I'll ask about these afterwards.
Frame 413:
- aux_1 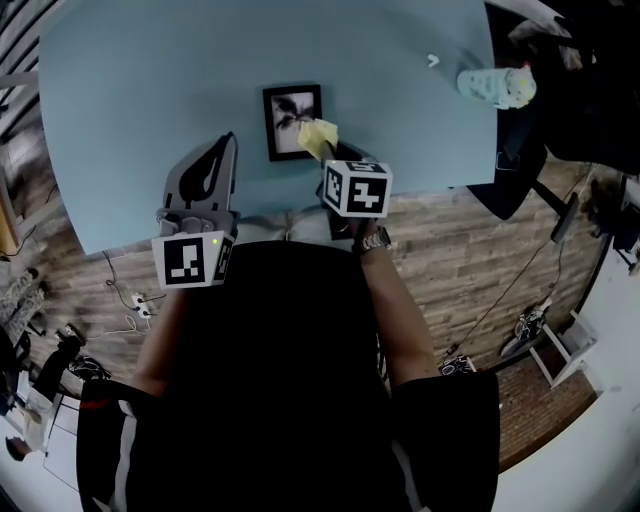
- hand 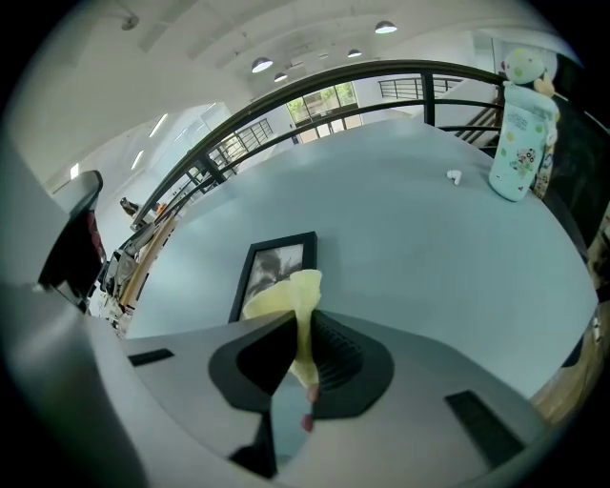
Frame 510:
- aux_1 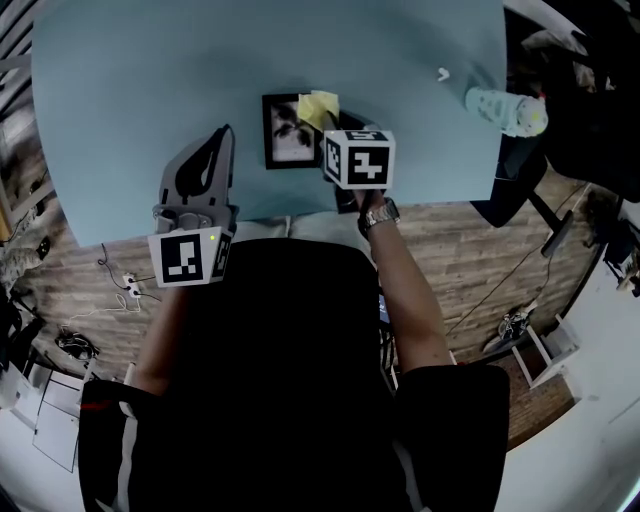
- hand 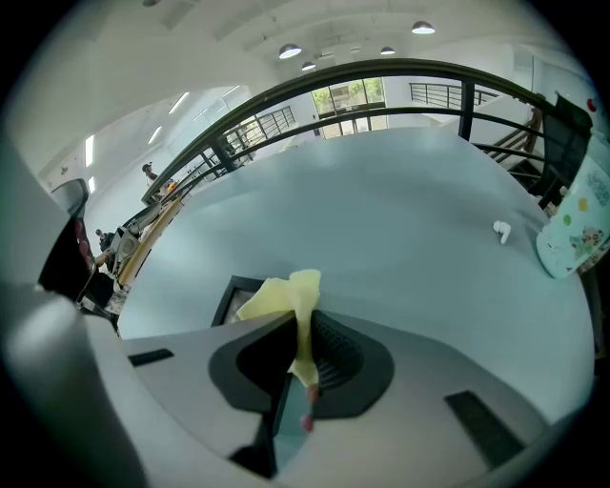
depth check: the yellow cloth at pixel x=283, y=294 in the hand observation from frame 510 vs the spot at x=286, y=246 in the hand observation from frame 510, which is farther spot at x=286, y=246 in the hand observation from frame 510
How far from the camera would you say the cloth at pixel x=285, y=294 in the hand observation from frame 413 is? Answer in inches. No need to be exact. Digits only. 4
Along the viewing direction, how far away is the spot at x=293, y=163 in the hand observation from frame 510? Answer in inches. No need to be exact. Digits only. 16
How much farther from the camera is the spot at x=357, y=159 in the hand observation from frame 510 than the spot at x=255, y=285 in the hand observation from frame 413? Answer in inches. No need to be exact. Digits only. 4
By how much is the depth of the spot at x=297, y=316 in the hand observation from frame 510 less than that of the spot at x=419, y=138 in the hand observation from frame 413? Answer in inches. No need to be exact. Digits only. 8
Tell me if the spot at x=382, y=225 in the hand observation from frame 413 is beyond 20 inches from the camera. nope
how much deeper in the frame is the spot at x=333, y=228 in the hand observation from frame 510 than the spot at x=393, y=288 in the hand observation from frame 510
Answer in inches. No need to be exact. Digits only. 3
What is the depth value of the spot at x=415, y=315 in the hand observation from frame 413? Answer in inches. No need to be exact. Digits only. 4
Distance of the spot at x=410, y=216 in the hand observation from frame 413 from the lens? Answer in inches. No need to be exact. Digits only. 7
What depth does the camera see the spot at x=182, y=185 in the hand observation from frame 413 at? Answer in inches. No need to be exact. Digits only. 167
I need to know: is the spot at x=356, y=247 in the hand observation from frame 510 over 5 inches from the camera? yep
